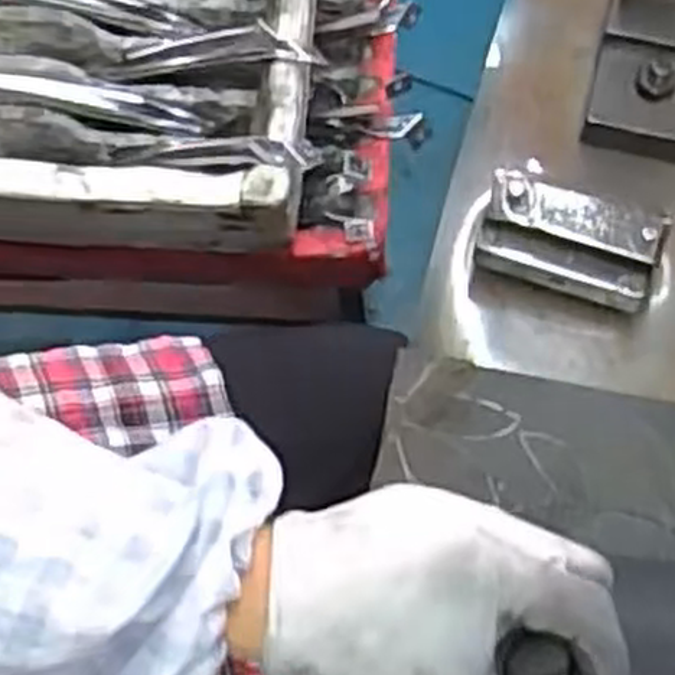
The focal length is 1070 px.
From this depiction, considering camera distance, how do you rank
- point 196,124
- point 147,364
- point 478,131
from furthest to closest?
point 196,124 > point 147,364 > point 478,131

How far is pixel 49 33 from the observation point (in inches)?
25.77

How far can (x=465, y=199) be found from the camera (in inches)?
18.35

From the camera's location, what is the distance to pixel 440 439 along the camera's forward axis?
441 millimetres

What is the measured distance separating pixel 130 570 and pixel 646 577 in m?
0.20

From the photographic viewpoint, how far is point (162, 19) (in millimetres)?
672

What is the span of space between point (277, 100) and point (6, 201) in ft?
0.54

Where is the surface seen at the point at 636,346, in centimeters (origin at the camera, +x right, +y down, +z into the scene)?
(12.6, 0.4, 44.5)

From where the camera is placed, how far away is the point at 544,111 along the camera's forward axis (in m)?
0.47

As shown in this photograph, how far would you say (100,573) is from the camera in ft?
1.12

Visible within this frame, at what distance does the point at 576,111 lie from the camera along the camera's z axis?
475 mm

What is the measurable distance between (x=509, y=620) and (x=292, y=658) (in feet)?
0.23

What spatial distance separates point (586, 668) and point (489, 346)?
14.6cm

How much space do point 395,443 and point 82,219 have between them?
28.3cm

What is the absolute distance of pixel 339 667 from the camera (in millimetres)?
349

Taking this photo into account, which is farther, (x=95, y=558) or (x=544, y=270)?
(x=544, y=270)

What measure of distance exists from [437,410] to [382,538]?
93 millimetres

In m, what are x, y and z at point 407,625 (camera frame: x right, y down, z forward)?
(0.022, 0.091, 0.345)

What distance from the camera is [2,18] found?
64.5cm

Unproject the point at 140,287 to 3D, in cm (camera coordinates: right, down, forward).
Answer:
(-14.5, -3.7, 79.6)

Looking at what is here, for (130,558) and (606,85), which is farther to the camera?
(606,85)

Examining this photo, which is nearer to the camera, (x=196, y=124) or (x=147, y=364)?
(x=147, y=364)

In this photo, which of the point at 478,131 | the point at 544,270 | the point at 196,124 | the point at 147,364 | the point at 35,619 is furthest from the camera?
the point at 196,124
